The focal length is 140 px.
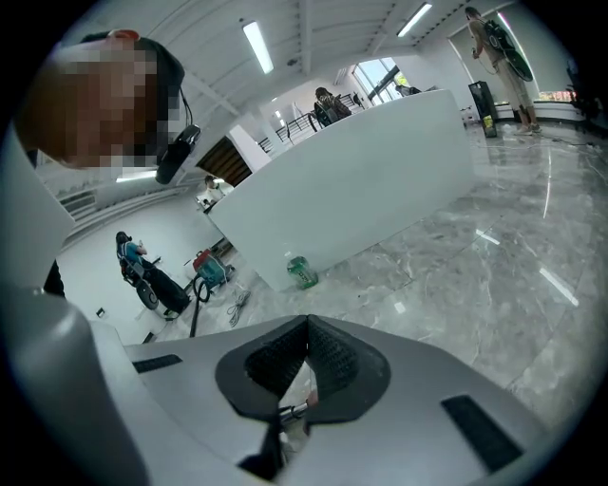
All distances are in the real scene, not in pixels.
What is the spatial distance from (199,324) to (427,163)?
202.1 cm

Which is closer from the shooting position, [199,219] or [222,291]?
[222,291]

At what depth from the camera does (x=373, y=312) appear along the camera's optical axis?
1.356ft

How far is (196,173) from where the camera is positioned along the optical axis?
359.9cm

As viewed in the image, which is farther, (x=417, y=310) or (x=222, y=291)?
(x=222, y=291)

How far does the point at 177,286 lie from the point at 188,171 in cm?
328.2

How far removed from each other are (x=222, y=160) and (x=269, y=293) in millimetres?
4697

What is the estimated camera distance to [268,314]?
686 millimetres

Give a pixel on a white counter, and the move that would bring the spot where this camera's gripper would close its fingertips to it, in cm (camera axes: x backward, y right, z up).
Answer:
(361, 180), offset (-43.5, 22.7, 31.2)

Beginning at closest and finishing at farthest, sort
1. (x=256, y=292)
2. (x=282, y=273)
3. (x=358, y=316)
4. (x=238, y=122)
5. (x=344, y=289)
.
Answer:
1. (x=358, y=316)
2. (x=344, y=289)
3. (x=282, y=273)
4. (x=256, y=292)
5. (x=238, y=122)

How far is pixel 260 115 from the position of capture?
8.690 feet

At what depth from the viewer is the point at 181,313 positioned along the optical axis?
1.65 meters

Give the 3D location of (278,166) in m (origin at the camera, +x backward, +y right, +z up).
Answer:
(-0.521, -0.115, 0.306)

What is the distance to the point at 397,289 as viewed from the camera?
1.397ft

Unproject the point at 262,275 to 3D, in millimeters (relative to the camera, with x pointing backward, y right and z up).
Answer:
(-744, -243, -173)

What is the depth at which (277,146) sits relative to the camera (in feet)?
9.88

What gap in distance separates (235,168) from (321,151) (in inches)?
193.30

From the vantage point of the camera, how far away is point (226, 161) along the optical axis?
3797mm
